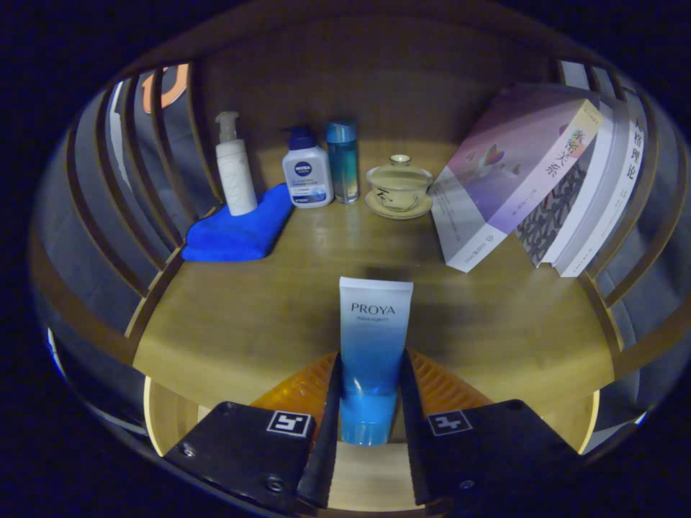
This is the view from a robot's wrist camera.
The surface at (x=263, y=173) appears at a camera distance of 33cm.
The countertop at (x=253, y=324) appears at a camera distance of 19cm.
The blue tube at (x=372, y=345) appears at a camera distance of 12cm.
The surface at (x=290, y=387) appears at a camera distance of 9cm.
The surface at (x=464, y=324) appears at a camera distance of 17cm.
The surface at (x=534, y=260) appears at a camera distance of 20cm.
